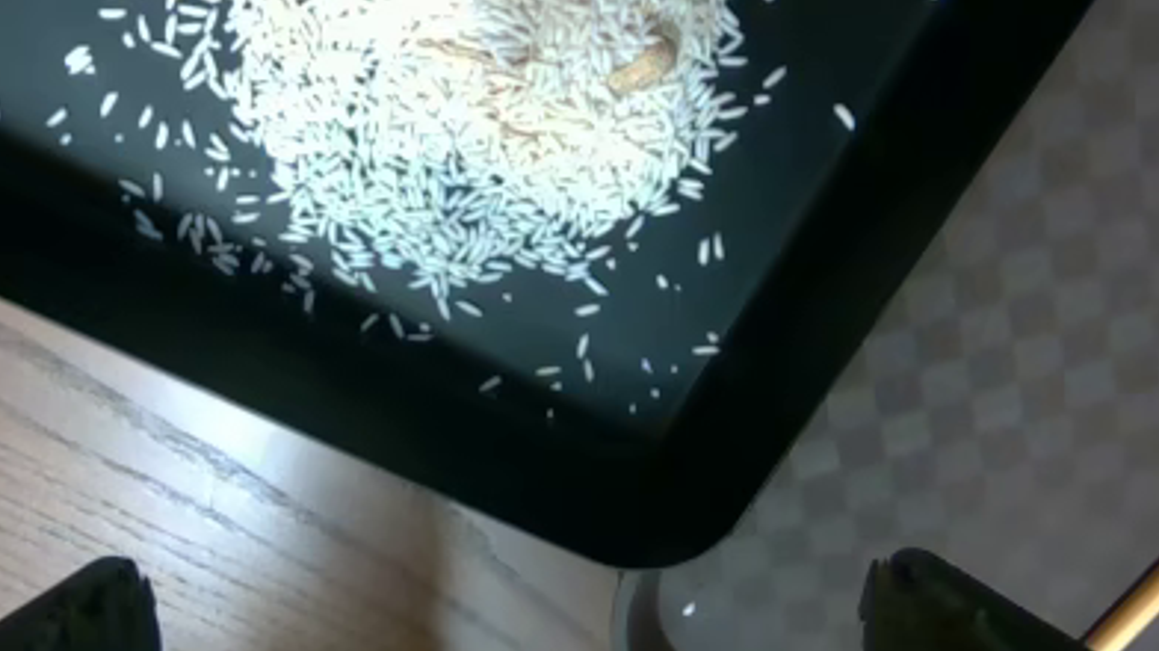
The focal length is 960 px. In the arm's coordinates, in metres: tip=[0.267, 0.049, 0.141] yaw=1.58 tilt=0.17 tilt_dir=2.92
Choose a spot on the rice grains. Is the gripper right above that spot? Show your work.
Rice grains: pixel (498, 1)
Going straight down, the gripper lands at: (478, 227)
Gap right in the picture ~ 0.005 m
Gap up in the picture ~ 0.055 m
Picture right, in the arm's axes = (cos(yaw), sin(yaw)) = (cos(1.58), sin(1.58)) = (-0.009, 1.000)
Picture up, in the arm's axes = (-sin(yaw), cos(yaw)) = (-1.000, -0.009)
Move = gap right * picture right + gap up * picture up = 0.005 * (-0.009, 1.000) + 0.055 * (-1.000, -0.009) = (-0.055, 0.005) m
New position = tip + move = (0.267, 0.049) + (-0.055, 0.005) = (0.212, 0.054) m
Length of the move = sqrt((-0.055)**2 + 0.005**2) = 0.055 m
Lined up (within 0.02 m)? 0.055 >= 0.02, so no
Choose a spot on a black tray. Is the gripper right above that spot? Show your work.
Black tray: pixel (870, 241)
Going straight down, the gripper lands at: (478, 227)
Gap right in the picture ~ 0.091 m
Gap up in the picture ~ 0.002 m
Picture right, in the arm's axes = (cos(yaw), sin(yaw)) = (cos(1.58), sin(1.58)) = (-0.009, 1.000)
Picture up, in the arm's axes = (-sin(yaw), cos(yaw)) = (-1.000, -0.009)
Move = gap right * picture right + gap up * picture up = 0.091 * (-0.009, 1.000) + 0.002 * (-1.000, -0.009) = (-0.003, 0.091) m
New position = tip + move = (0.267, 0.049) + (-0.003, 0.091) = (0.264, 0.140) m
Length of the move = sqrt((-0.003)**2 + 0.091**2) = 0.091 m
Lined up (within 0.02 m)? 0.091 >= 0.02, so no
